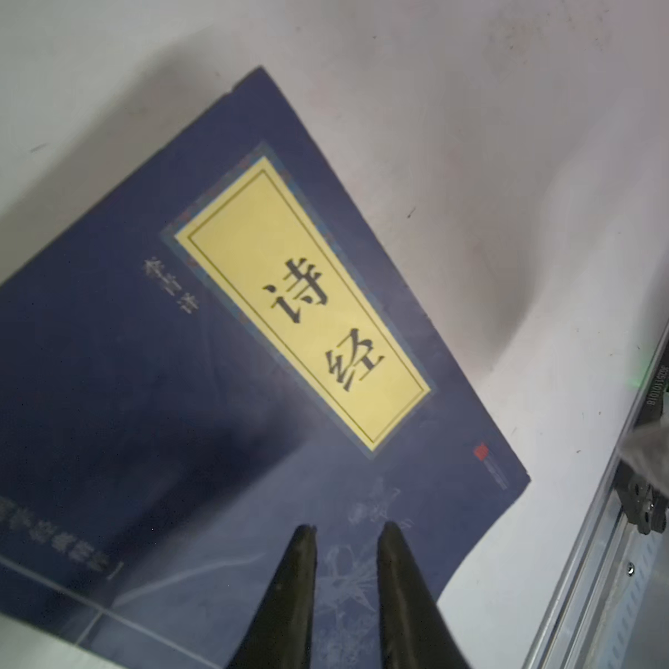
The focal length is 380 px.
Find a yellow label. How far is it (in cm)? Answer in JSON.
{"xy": [253, 240], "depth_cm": 10.3}
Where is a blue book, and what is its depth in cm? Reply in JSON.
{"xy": [205, 384], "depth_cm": 10.7}
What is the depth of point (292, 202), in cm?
10.5
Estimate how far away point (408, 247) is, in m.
0.168
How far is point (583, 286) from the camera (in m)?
0.261
